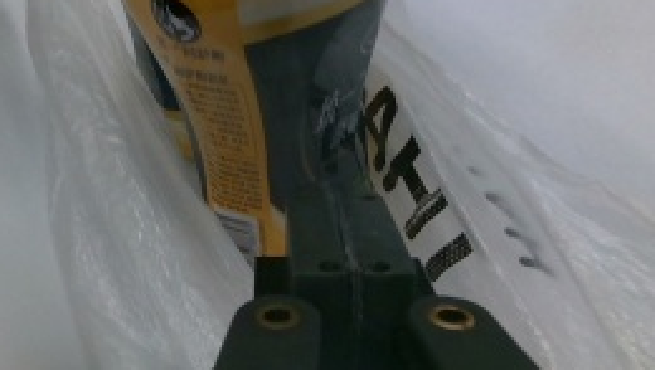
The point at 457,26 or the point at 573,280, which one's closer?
The point at 573,280 is nearer.
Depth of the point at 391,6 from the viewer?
The point at 391,6 sits about 0.280 metres away.
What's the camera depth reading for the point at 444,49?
Roughly 0.261 metres.
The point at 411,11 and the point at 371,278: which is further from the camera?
The point at 411,11 is farther.
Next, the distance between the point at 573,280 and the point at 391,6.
About 0.159 metres apart.
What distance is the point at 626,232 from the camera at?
0.204 metres, roughly.
